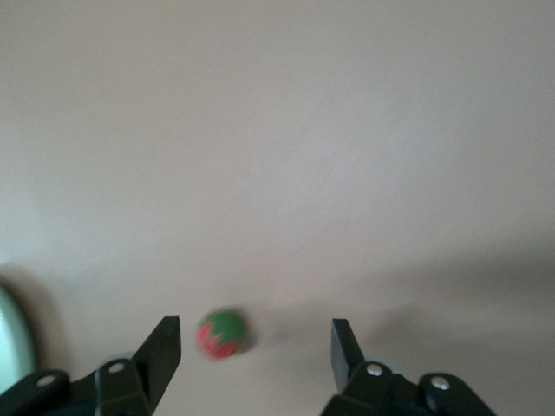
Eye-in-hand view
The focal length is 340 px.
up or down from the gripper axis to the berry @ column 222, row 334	down
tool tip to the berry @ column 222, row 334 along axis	6 cm
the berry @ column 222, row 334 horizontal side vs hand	left
